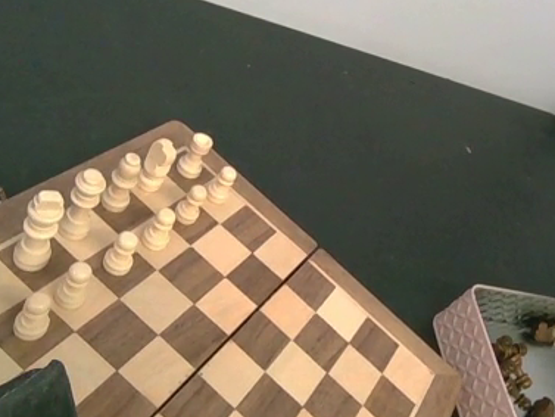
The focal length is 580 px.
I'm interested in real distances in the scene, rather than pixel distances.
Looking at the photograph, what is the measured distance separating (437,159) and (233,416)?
0.41 m

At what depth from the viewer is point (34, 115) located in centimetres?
41.6

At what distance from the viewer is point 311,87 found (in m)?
0.61

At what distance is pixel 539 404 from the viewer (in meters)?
0.44

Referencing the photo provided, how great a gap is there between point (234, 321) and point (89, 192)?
112 millimetres

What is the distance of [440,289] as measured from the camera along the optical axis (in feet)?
1.62

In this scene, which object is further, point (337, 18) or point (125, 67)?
point (337, 18)

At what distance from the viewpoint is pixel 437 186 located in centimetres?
59.6

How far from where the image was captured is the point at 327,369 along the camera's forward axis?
1.177ft

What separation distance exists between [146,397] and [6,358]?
6.7 centimetres

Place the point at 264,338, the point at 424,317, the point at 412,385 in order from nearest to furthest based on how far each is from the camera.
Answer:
the point at 264,338 → the point at 412,385 → the point at 424,317

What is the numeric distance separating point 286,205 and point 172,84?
14.6 cm

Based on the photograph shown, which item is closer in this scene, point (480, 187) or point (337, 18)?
point (480, 187)

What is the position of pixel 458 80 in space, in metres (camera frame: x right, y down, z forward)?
(0.270, -0.191, 0.834)

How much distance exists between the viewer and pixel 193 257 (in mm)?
368

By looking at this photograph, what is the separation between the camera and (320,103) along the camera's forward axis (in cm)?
59.4

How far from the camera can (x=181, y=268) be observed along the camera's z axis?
359 mm

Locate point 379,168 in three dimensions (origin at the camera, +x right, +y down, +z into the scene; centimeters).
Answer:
(10.2, -4.0, 56.9)

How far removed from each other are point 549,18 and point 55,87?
2.174 ft

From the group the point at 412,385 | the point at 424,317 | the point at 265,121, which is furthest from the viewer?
the point at 265,121

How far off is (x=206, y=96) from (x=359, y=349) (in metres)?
0.26

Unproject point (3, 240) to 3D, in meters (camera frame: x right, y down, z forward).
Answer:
(-0.144, 0.017, 0.321)

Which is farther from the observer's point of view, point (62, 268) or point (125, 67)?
point (125, 67)
